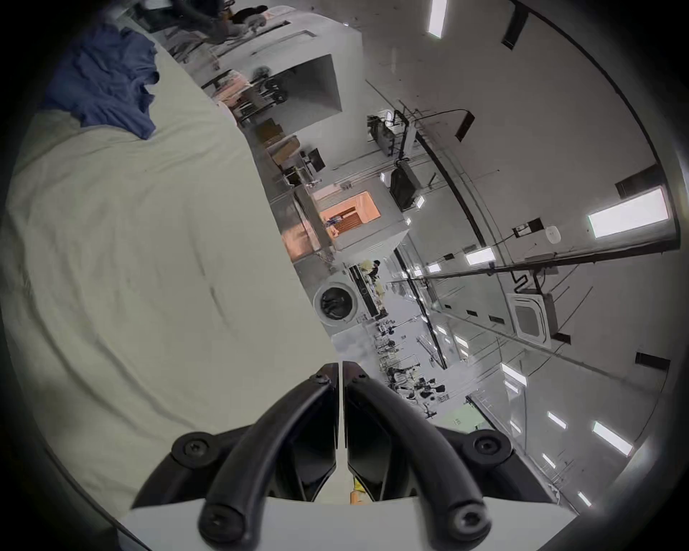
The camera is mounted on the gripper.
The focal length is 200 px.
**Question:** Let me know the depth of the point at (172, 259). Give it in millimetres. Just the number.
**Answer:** 271

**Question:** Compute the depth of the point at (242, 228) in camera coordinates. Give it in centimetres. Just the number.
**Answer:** 58.4

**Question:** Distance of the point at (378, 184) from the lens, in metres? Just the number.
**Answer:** 6.935

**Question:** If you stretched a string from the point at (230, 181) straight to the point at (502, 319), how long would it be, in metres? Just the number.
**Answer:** 9.016

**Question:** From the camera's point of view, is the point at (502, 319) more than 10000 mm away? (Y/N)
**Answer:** N

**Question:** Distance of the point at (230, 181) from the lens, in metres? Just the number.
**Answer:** 0.602

